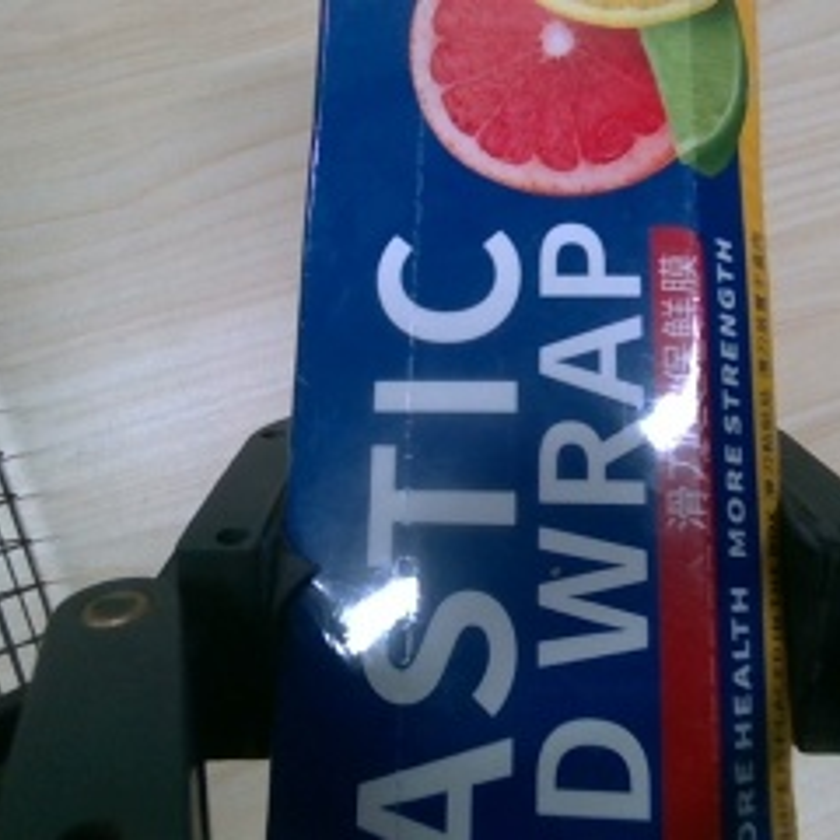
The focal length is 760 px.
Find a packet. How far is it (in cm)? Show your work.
Pixel: (533, 691)
Opposite edges: (295, 420), (771, 420)
Span in pixels = 771 - 295 = 476 px
True span ≈ 4.8 cm
Distance = focal length * true span / span in pixels = 760 * 4.8 / 476 = 7.7 cm
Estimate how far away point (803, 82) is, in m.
0.27
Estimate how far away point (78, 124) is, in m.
0.23
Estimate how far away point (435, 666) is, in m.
0.07
